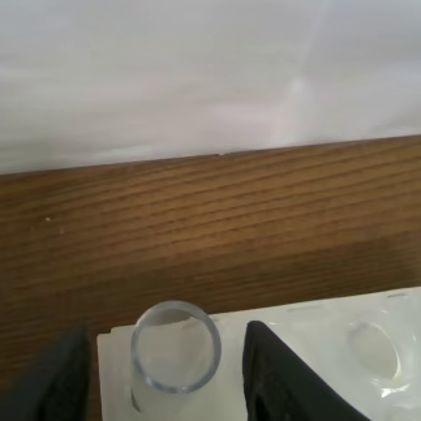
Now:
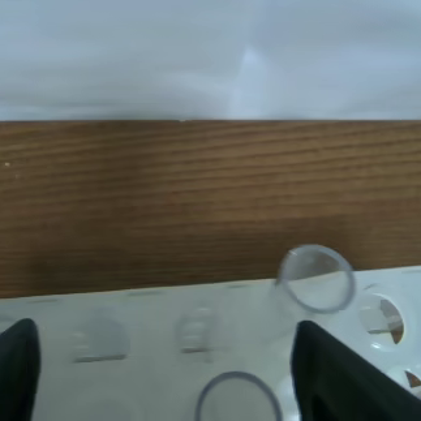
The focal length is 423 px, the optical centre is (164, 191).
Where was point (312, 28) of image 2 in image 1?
[357, 51]
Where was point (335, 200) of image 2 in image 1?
[391, 218]
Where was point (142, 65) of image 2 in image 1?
[189, 101]
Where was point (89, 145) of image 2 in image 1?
[132, 189]
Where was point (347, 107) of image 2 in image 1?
[378, 126]
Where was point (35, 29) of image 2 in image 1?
[82, 70]
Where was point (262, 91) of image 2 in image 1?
[302, 118]
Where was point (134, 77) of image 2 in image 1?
[179, 113]
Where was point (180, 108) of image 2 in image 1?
[220, 142]
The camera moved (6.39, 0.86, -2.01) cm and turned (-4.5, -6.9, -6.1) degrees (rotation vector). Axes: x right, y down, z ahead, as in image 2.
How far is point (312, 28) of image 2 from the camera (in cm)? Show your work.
In image 1: (357, 51)
Lens distortion: small
Corrected for the turn = (357, 51) rotated by (4.5, 6.9, 6.1) degrees = (447, 28)
Parallax in x = 447 - 312 = 135 px
Pixels from centre = 447 - 164 = 283 px
Depth = (focal length * move right - pixels from centre * move ahead) / parallax = (423 * 6.39 - 283 * (-2.01)) / 135 = (2702.97 - (-568.83)) / 135 = 3271.8 / 135 = 24.2 cm
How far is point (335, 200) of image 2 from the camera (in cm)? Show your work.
In image 1: (391, 218)
Lens distortion: small
Corrected for the turn = (391, 218) rotated by (4.5, 6.9, 6.1) degrees = (457, 214)
Parallax in x = 457 - 335 = 122 px
Pixels from centre = 457 - 164 = 293 px
Depth = (focal length * move right - pixels from centre * move ahead) / parallax = (423 * 6.39 - 293 * (-2.01)) / 122 = (2702.97 - (-588.93)) / 122 = 3291.9 / 122 = 27.0 cm
